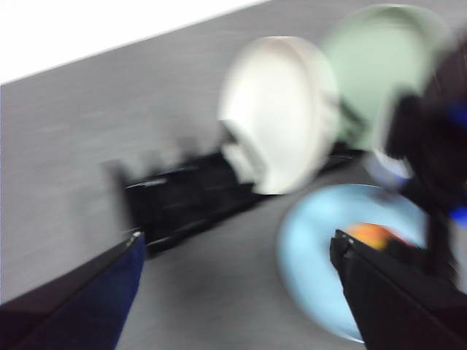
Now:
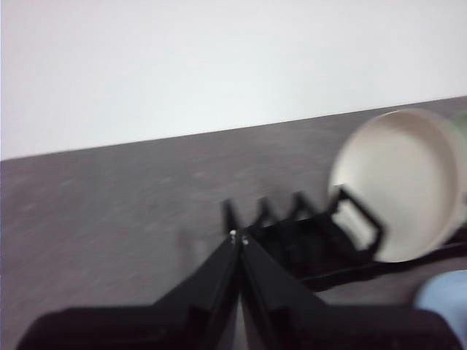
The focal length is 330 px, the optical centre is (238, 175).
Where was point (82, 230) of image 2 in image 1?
out of view
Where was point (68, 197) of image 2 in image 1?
out of view
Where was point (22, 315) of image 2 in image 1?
out of view
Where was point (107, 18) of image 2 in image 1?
out of view
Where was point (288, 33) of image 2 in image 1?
out of view
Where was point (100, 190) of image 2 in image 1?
out of view
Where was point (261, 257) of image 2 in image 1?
on the gripper
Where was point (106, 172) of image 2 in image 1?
out of view
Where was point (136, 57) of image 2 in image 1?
out of view
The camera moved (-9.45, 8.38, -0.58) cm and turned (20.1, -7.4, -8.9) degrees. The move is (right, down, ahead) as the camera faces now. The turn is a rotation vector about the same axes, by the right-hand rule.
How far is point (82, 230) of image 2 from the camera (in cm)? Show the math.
In image 1: out of view, so can't triangulate
Depth by eye ≈ 52.5 cm
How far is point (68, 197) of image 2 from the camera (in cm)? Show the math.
In image 1: out of view, so can't triangulate
Depth by eye ≈ 60.5 cm
